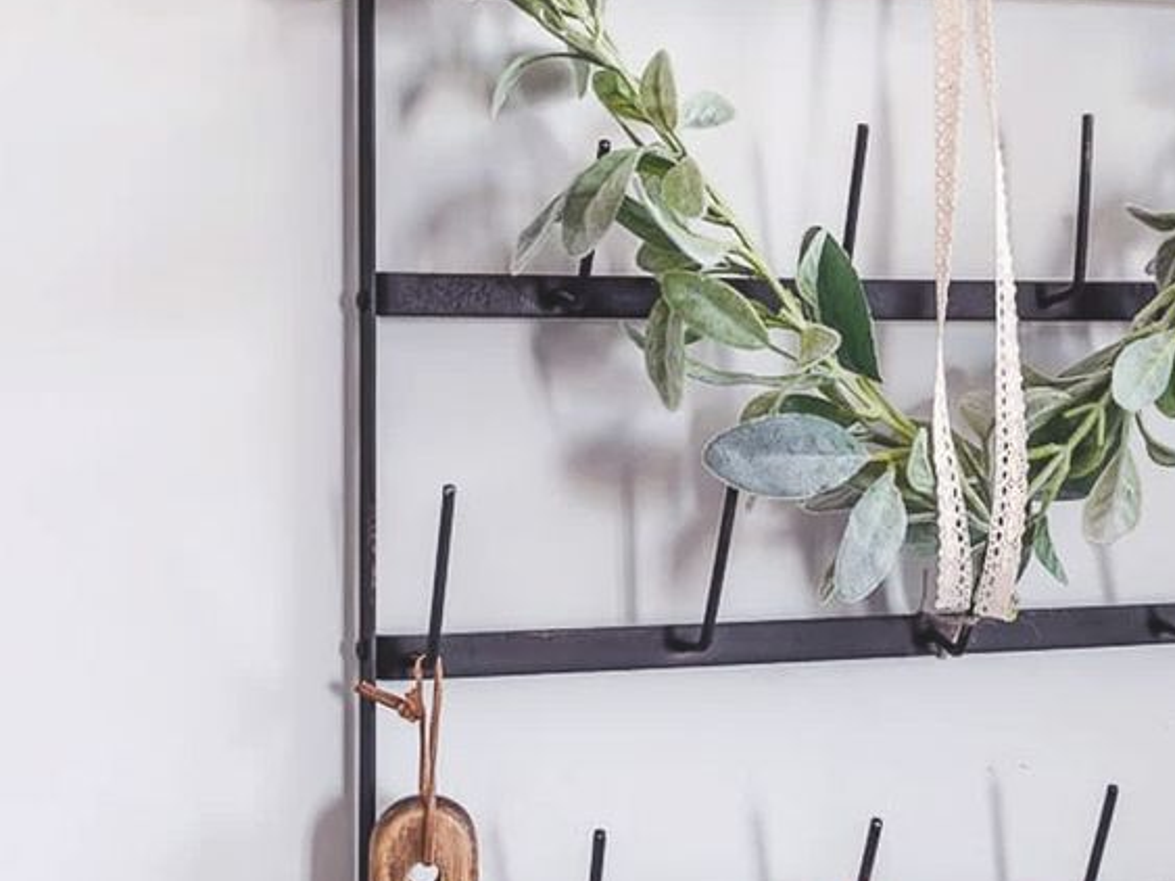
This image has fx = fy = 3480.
* **the green leaf at pixel (785, 456) real-world length:** 7 cm
* **the green leaf at pixel (785, 456) breadth:** 4 cm
